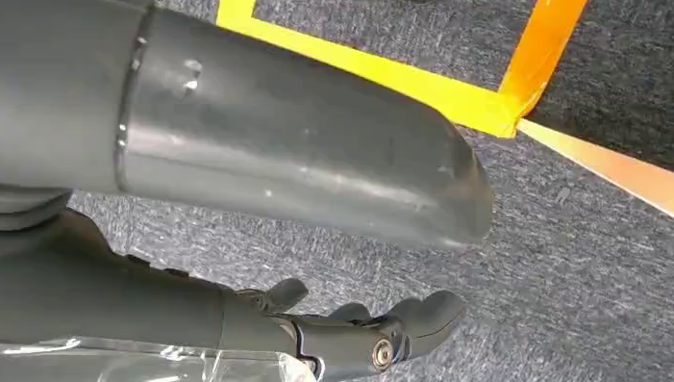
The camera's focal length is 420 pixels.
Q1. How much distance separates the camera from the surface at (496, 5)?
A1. 603 millimeters

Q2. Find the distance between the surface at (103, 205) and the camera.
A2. 914 millimeters

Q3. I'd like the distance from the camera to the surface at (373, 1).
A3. 651 millimeters

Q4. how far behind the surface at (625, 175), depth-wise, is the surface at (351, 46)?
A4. 465 millimeters

